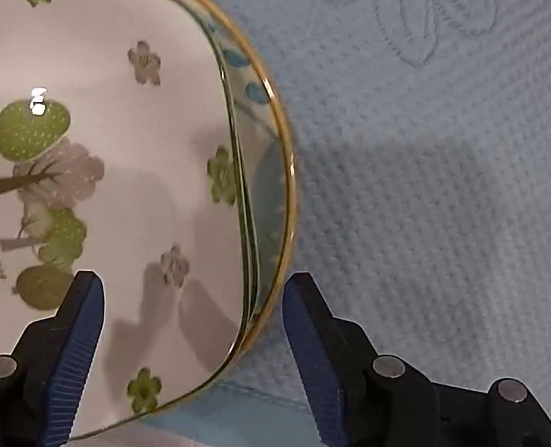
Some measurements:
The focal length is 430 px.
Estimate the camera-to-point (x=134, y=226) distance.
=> 6 inches
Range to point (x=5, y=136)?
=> 6 inches
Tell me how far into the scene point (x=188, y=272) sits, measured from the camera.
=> 6 inches
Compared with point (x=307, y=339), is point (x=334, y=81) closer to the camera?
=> No
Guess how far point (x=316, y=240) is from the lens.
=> 6 inches
